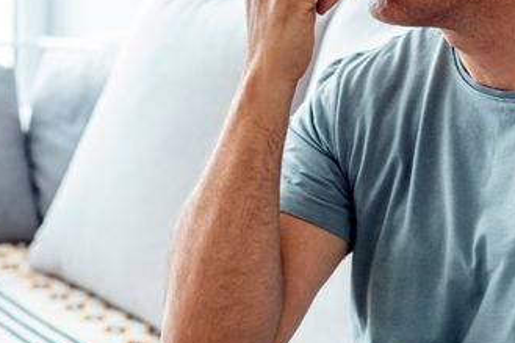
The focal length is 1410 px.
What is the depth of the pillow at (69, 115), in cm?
277.5
